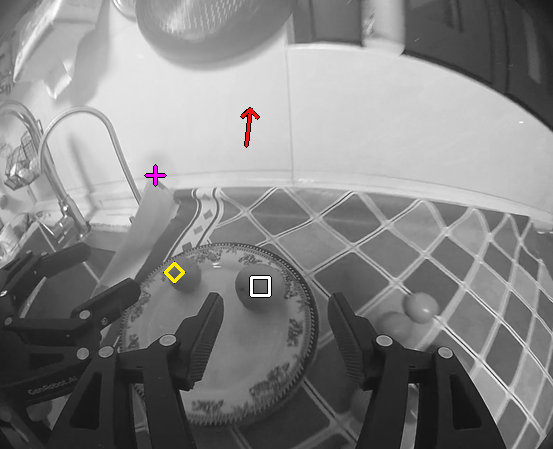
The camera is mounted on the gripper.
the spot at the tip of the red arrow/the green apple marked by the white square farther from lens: spot at the tip of the red arrow
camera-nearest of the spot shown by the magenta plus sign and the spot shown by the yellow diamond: spot shown by the yellow diamond
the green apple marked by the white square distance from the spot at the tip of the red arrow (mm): 231
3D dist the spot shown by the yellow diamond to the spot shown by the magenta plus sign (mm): 236
